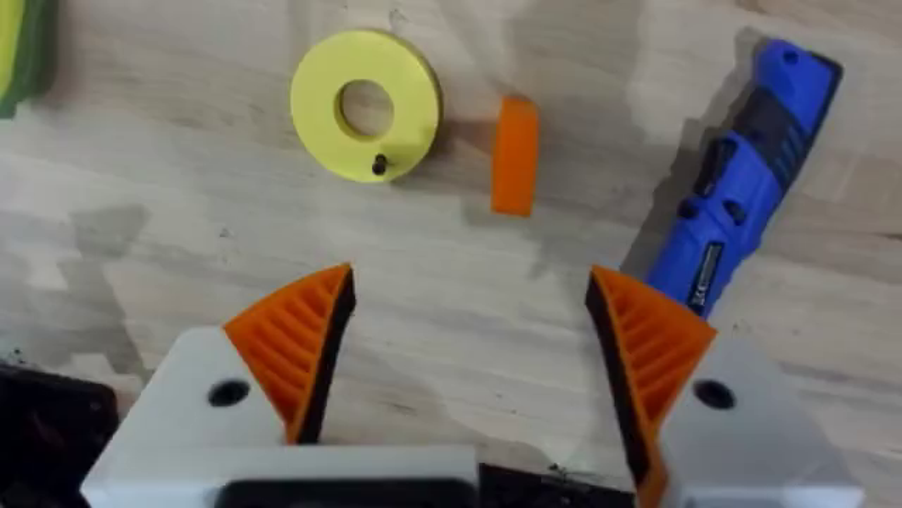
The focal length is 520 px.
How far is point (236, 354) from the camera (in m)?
0.123
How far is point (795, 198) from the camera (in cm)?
33.0
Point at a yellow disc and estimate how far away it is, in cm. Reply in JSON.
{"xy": [368, 55], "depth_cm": 29.4}
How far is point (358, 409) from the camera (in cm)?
43.6
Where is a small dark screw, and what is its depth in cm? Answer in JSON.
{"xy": [381, 162], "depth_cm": 31.4}
